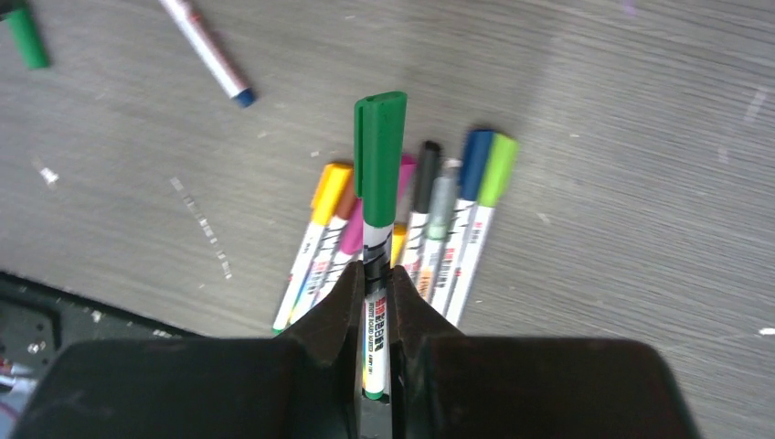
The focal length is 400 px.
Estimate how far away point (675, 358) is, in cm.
26.3
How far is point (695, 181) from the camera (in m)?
0.216
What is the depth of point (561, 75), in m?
0.205
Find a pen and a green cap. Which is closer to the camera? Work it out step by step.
Pen: at (504, 150), depth ~ 21.5 cm
Green cap: at (380, 110), depth ~ 10.3 cm
Comparison: 10.3 < 21.5
Answer: green cap
